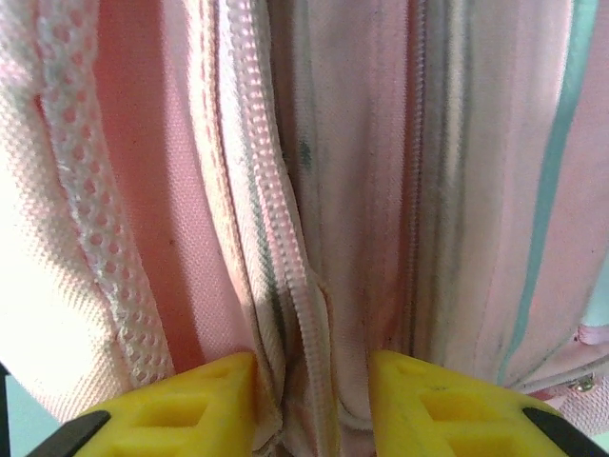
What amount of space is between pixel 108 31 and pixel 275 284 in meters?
0.056

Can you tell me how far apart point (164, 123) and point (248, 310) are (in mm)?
42

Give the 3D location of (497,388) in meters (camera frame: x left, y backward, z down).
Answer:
(-0.036, -0.069, 0.029)

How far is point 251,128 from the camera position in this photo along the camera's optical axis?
0.223 feet

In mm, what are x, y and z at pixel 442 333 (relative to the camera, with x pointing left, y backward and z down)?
(-43, -116, 31)

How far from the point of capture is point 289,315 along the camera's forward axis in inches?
3.29

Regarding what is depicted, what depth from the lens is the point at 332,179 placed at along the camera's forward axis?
0.091 meters

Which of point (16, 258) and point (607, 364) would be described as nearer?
point (16, 258)

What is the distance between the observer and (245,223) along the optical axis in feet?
0.245

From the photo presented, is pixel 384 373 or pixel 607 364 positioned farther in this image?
pixel 607 364

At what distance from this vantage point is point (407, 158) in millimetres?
99

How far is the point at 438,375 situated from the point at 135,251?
64mm

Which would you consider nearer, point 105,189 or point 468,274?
point 105,189

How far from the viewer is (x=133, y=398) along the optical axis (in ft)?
0.224

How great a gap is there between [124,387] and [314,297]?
0.041m

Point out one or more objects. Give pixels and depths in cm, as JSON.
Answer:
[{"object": "backpack", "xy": [457, 190], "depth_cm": 10.0}]

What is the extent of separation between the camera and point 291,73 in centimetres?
7.7

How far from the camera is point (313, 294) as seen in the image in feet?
0.268
